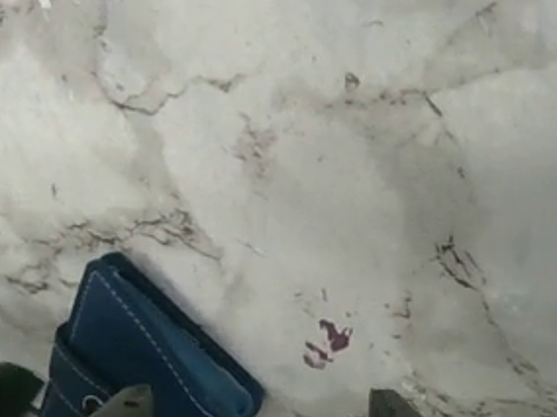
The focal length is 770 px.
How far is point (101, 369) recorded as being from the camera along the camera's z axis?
0.833ft

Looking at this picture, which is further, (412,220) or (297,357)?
(297,357)

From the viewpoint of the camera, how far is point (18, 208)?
289mm

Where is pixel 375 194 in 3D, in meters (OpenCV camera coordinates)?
(0.023, -0.003, 0.181)

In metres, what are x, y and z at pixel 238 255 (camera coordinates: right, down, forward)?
(-0.011, 0.014, 0.219)

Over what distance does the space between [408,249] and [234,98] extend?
0.06 meters

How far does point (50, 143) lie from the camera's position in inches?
10.32

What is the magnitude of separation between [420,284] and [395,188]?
0.02 meters

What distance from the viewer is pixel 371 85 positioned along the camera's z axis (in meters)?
0.17

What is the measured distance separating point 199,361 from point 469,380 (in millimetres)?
87

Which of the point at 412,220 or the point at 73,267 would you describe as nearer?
the point at 412,220

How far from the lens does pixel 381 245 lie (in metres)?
0.18

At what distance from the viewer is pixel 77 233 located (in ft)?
0.89

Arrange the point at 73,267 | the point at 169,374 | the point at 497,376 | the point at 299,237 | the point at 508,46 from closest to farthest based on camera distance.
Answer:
the point at 508,46 → the point at 497,376 → the point at 299,237 → the point at 169,374 → the point at 73,267

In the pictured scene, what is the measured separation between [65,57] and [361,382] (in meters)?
0.13

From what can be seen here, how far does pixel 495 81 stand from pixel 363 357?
81 millimetres

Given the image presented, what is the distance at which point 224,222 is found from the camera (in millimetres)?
218

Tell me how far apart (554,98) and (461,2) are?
2.6 centimetres

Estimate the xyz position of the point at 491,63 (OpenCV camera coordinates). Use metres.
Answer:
(0.041, -0.028, 0.153)

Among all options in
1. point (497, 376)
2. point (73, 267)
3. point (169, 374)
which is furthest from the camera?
point (73, 267)

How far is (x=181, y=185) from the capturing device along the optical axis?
0.23 meters

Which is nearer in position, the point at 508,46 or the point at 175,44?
the point at 508,46

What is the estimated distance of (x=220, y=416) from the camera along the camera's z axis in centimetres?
22.6
